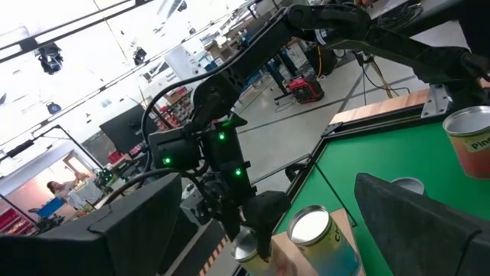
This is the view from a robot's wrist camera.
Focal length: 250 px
Question: Right or left — which way should the gripper go to line up with the silver lid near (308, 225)?
Answer: Right

Question: Using the wrist camera's axes, express the position of the silver-topped can near (243, 257) relative to the silver lid near (308, 225) as left/right, up/down and forward/back distances.
Answer: Left 9.2 centimetres, down 5.9 centimetres, forward 2.7 centimetres

